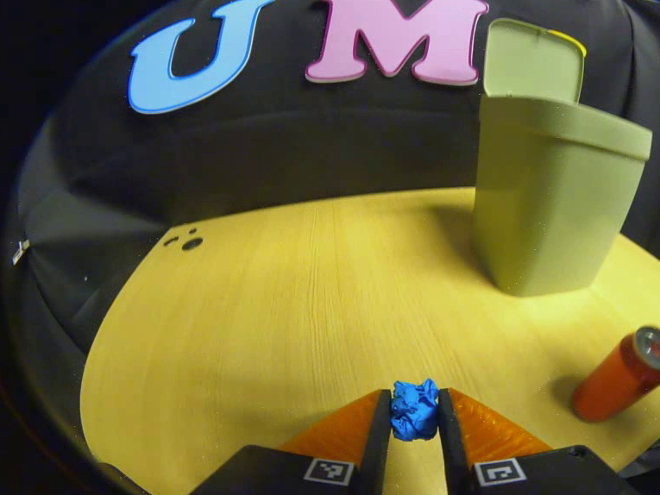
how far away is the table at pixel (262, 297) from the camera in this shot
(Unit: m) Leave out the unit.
0.386

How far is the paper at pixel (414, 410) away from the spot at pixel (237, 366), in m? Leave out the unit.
0.241

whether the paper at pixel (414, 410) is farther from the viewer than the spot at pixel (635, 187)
no

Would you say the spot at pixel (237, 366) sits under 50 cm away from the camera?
yes

